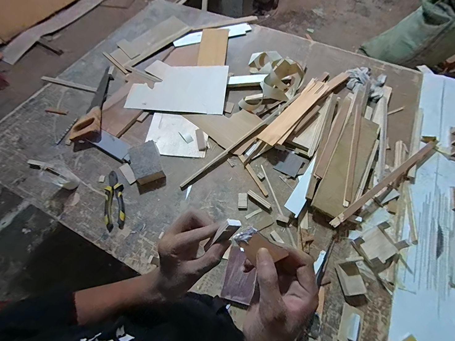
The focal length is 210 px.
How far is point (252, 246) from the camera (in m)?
0.232
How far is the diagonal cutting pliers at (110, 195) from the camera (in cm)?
66.8
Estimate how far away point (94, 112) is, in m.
0.823
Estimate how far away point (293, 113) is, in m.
0.763
